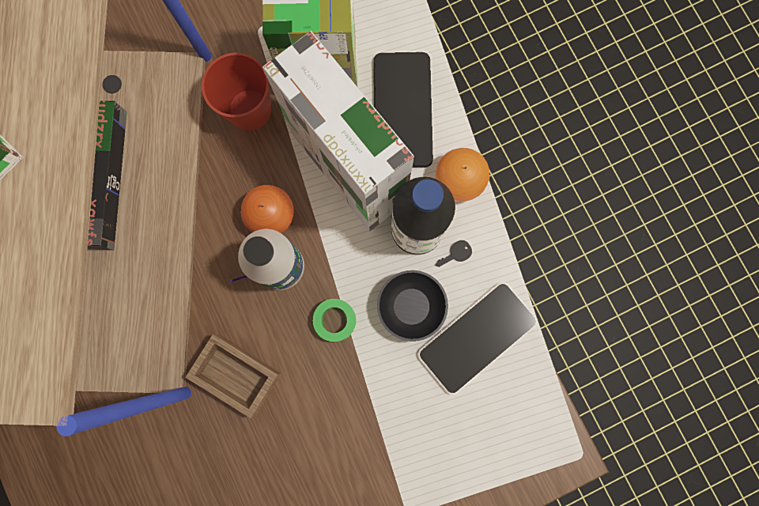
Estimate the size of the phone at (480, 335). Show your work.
Physical size ≈ 14.5 cm
Edges: (433, 375), (522, 300)
Apparent size = √((522 − 433)² + (375 − 300)²) = 116 px
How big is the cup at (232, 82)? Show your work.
Physical size ≈ 8.7 cm
Edges: (209, 66), (270, 109)
Apparent size = √((270 − 209)² + (109 − 66)²) = 75 px
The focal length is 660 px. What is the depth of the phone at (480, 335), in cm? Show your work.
Depth = focal length × physical size ÷ apparent size = 660 × 14.5 ÷ 116 = 82.5 cm
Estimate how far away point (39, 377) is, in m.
0.516
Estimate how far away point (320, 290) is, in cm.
83.2
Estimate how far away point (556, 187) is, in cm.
146.2
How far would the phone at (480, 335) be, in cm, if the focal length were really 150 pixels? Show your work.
Depth = focal length × physical size ÷ apparent size = 150 × 14.5 ÷ 116 = 18.8 cm
